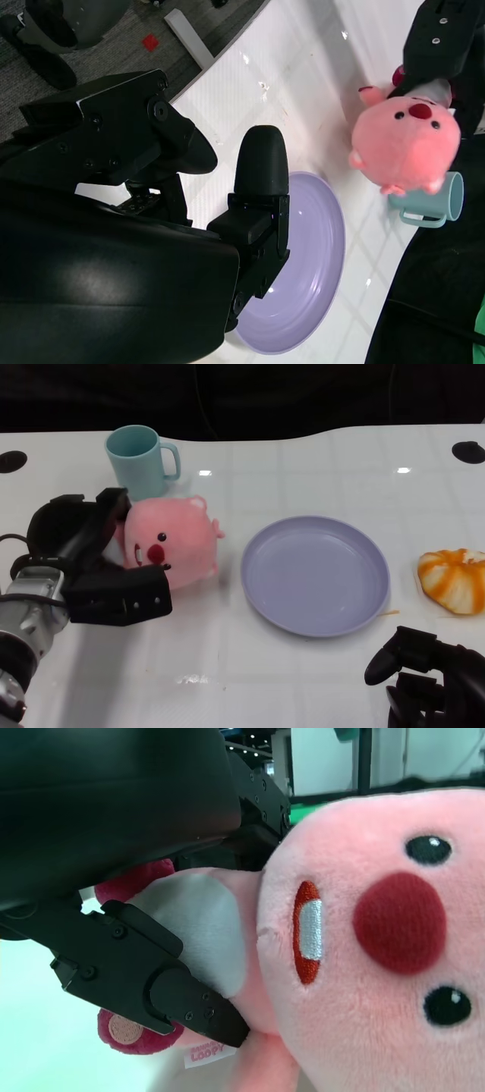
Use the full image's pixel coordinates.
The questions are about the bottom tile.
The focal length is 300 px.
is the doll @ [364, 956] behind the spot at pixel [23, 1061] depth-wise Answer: no
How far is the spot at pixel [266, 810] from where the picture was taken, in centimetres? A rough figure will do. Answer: 12
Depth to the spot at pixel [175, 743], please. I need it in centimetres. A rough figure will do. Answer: 7
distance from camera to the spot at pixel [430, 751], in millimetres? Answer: 1575
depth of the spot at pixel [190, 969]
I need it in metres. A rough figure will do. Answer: 0.10
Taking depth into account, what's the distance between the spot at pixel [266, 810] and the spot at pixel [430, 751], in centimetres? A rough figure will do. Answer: 192
